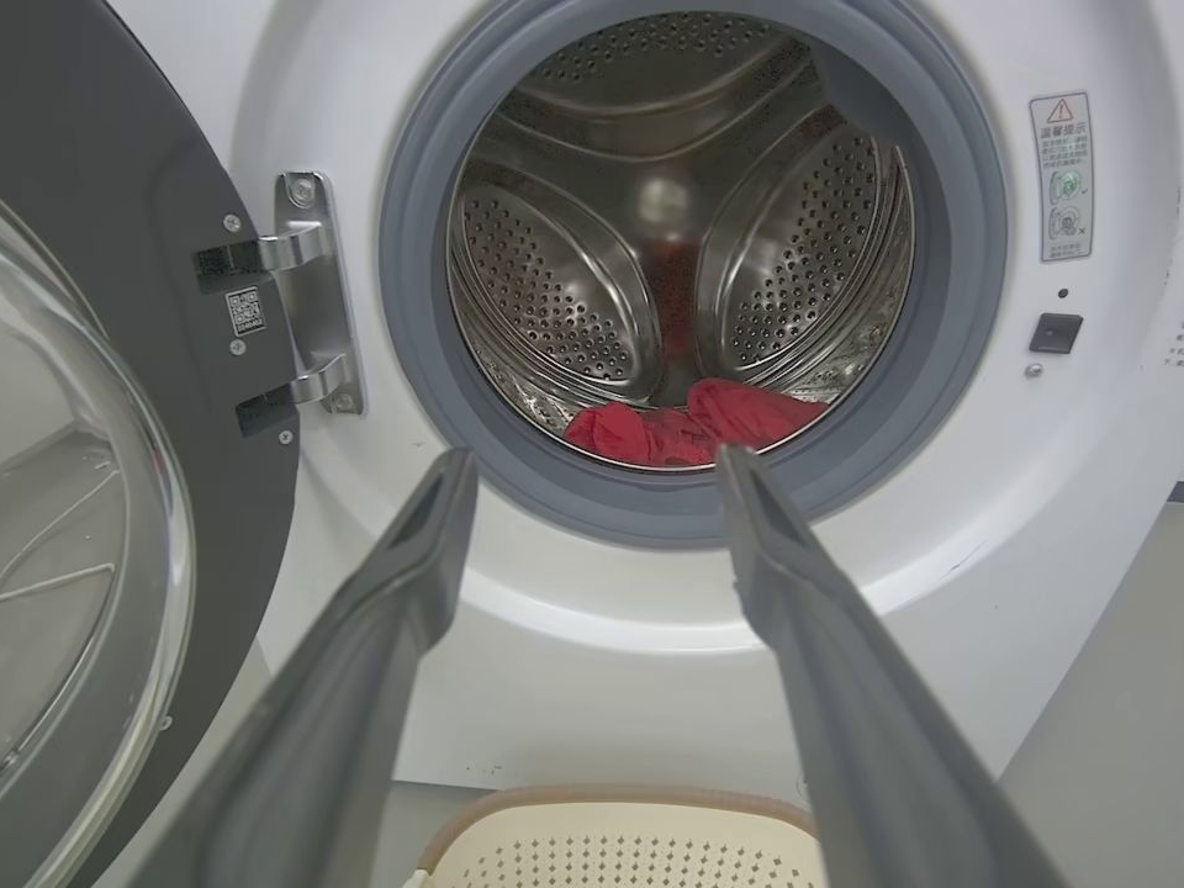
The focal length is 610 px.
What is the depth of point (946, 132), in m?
0.285
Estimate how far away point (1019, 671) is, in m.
0.431
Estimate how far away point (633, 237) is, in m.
0.696
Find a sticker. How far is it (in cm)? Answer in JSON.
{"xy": [1061, 112], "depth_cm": 27.8}
